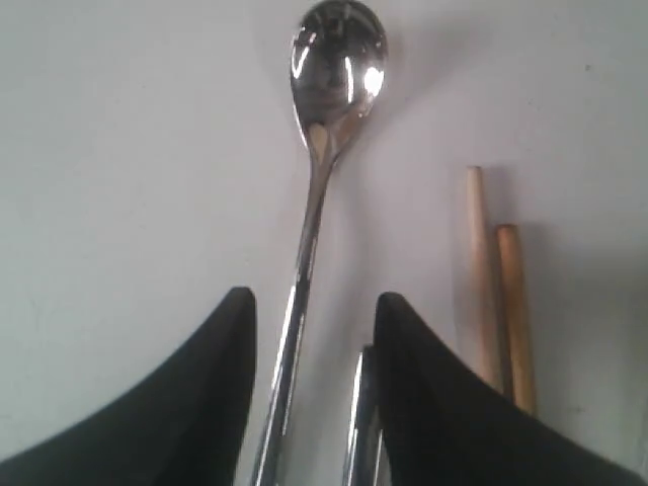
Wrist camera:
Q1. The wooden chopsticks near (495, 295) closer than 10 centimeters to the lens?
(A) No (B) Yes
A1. (A)

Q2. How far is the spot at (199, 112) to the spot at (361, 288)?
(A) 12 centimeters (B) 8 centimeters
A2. (B)

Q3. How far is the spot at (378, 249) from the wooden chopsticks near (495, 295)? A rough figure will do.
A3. 4 centimeters

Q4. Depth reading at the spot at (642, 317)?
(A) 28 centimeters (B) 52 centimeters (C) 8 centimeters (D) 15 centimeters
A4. (D)

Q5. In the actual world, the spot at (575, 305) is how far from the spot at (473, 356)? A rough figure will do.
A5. 4 centimeters

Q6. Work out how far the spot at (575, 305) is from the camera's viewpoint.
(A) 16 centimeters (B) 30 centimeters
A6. (A)

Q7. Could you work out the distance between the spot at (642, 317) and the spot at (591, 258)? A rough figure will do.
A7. 2 centimeters

